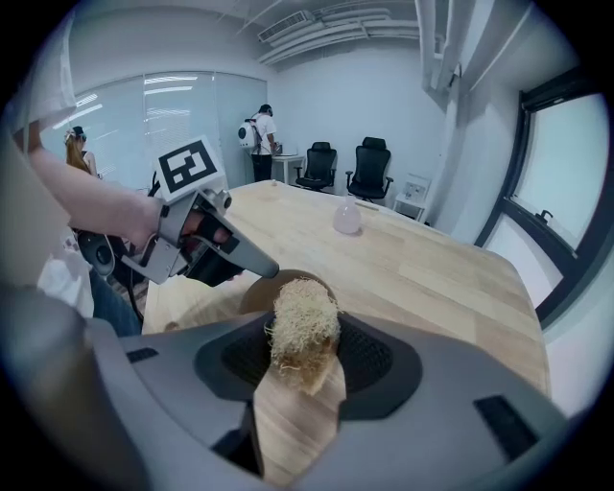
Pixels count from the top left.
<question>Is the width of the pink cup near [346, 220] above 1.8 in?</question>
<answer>yes</answer>
